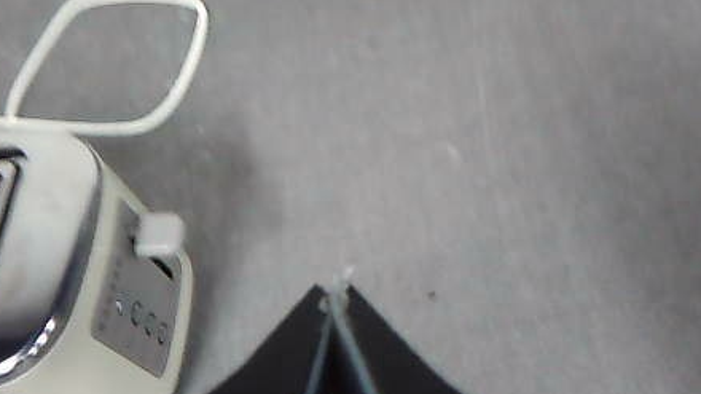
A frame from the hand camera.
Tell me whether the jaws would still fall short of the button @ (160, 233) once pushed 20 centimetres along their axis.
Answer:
Yes.
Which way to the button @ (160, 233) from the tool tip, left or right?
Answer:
left
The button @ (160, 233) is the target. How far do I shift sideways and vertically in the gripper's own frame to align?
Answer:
10.9 centimetres to the left, 12.3 centimetres down.
